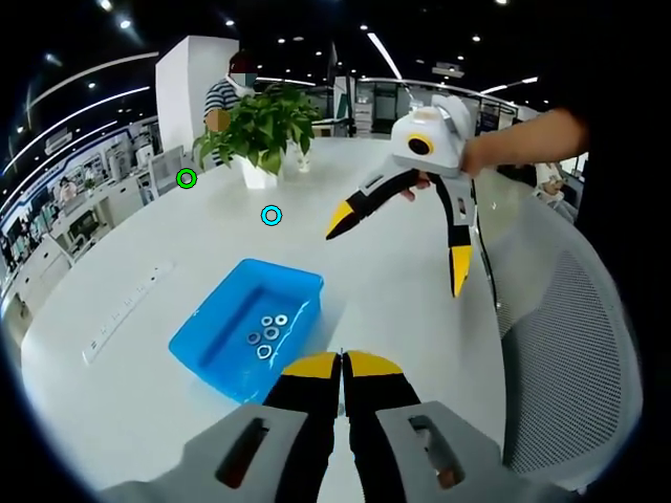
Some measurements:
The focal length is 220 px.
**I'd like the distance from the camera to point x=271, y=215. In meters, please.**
0.509

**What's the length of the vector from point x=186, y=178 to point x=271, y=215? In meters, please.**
2.242

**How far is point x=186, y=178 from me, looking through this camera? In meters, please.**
1.944

